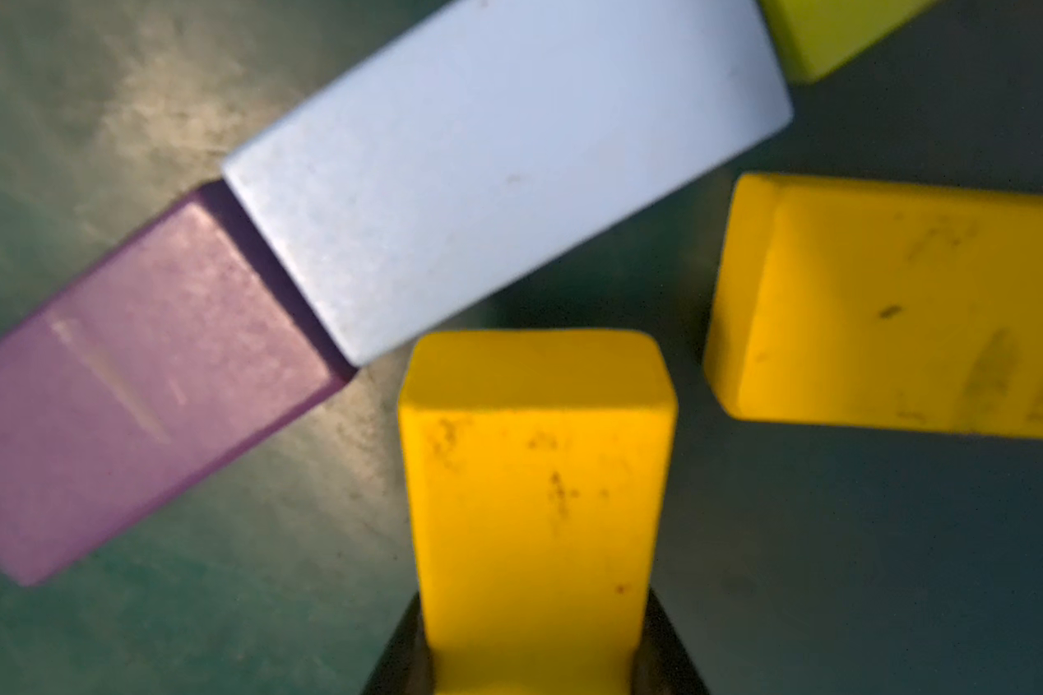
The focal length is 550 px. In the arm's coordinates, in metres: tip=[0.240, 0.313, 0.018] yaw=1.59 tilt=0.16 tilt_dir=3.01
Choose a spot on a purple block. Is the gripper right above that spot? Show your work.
Purple block: pixel (116, 389)
Spot straight below the gripper: (520, 640)
Error right in the picture ≈ -0.054 m
Error up in the picture ≈ 0.047 m
Picture right, in the arm's axes = (cos(yaw), sin(yaw)) = (cos(1.59), sin(1.59)) = (-0.019, 1.000)
Picture up, in the arm's axes = (-sin(yaw), cos(yaw)) = (-1.000, -0.019)
Move = error right × picture right + error up × picture up = -0.054 × (-0.019, 1.000) + 0.047 × (-1.000, -0.019) = (-0.046, -0.055) m
New position = tip + move = (0.240, 0.313) + (-0.046, -0.055) = (0.194, 0.258) m
Distance to move = √((-0.046)² + (-0.055)²) = 0.072 m
Lined up (within 0.02 m)? 0.072 ≥ 0.02, so no
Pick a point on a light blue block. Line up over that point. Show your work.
Light blue block: pixel (498, 116)
Spot straight below the gripper: (520, 640)
Error right in the picture ≈ -0.003 m
Error up in the picture ≈ 0.079 m
Picture right, in the arm's axes = (cos(yaw), sin(yaw)) = (cos(1.59), sin(1.59)) = (-0.019, 1.000)
Picture up, in the arm's axes = (-sin(yaw), cos(yaw)) = (-1.000, -0.019)
Move = error right × picture right + error up × picture up = -0.003 × (-0.019, 1.000) + 0.079 × (-1.000, -0.019) = (-0.079, -0.005) m
New position = tip + move = (0.240, 0.313) + (-0.079, -0.005) = (0.161, 0.308) m
Distance to move = √((-0.079)² + (-0.005)²) = 0.079 m
Lined up before moving (within 0.02 m)? 0.079 ≥ 0.02, so no
